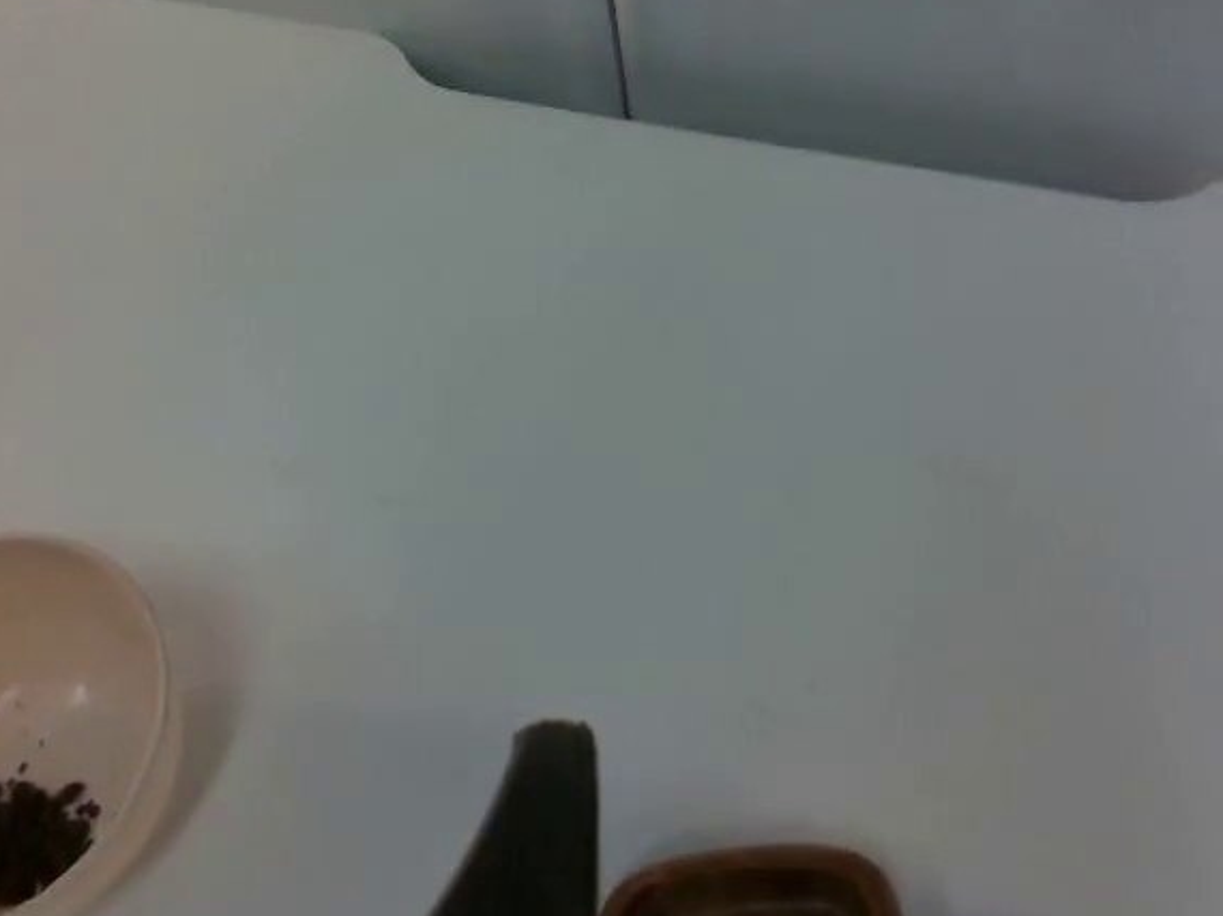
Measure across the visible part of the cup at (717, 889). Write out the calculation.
Real size ≈ 8.9 cm
Opposite edges: (614, 889), (893, 889)
Apparent size = 893 - 614 = 279 px
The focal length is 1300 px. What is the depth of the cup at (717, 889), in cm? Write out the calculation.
Distance = focal length × real size / apparent size = 1300 × 8.9 / 279 = 41.5 cm
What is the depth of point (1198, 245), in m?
0.545
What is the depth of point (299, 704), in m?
0.508
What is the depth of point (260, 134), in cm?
67.7
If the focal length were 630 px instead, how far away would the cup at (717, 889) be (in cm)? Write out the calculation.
Distance = focal length × real size / apparent size = 630 × 8.9 / 279 = 20.1 cm
